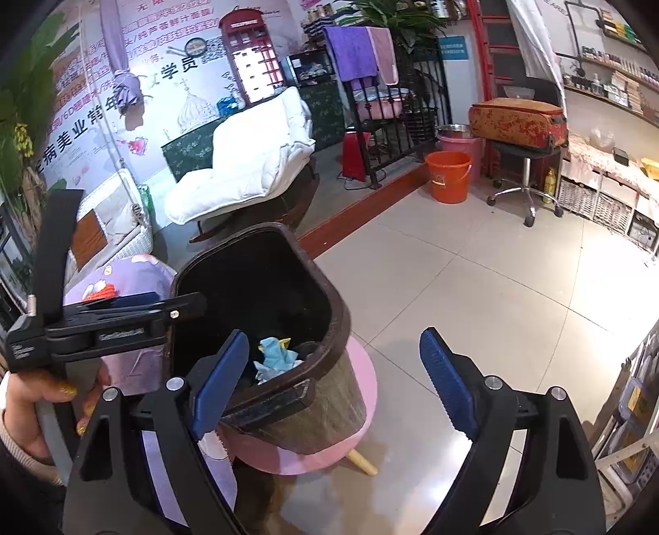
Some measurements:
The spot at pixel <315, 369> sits 0.19 meters from the camera.
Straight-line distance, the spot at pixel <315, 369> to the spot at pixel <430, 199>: 1.52 meters.
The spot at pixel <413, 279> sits 1.04 meters from the camera.
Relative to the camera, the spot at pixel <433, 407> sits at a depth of 0.63 meters.
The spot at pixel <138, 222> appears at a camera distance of 1.17 meters.
